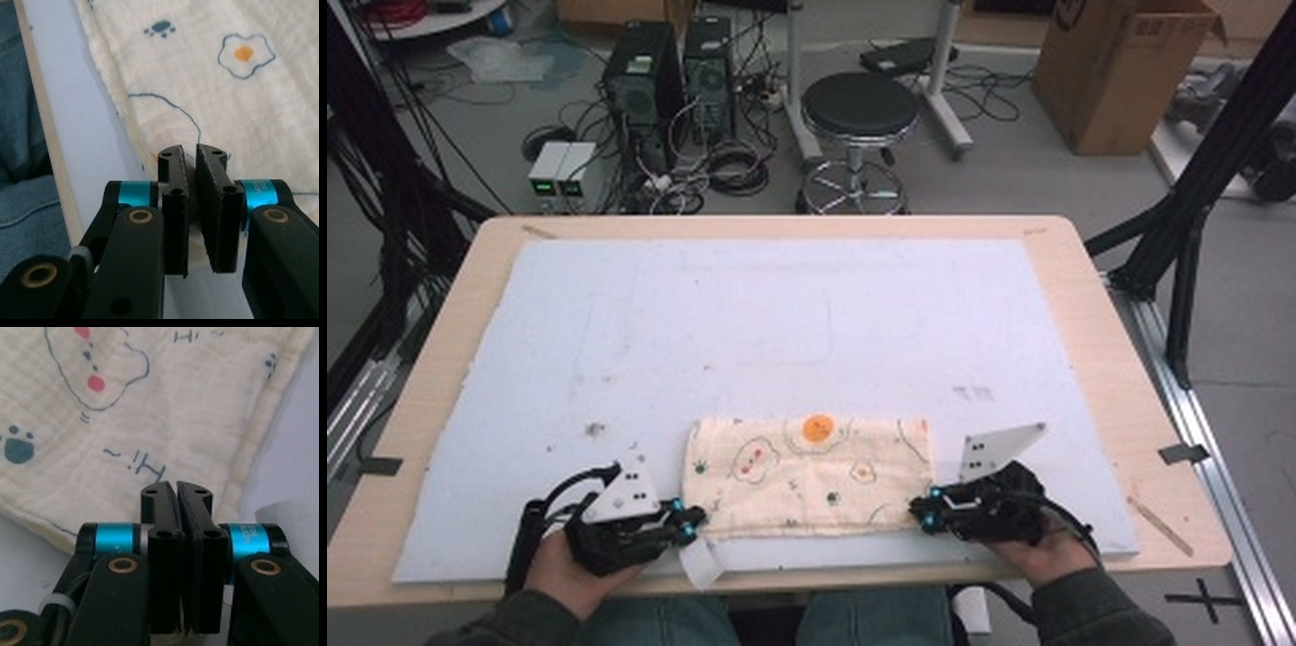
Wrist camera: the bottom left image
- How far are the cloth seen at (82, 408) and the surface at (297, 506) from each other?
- 9.3 cm
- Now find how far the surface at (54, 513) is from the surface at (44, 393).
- 5.7 cm
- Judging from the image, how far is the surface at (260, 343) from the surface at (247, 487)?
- 9.5 cm
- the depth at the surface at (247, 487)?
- 13.8 cm
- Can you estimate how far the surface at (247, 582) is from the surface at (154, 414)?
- 10.1 cm
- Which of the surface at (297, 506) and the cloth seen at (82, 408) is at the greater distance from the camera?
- The cloth seen at (82, 408)
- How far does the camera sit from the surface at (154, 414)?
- 15.2 cm
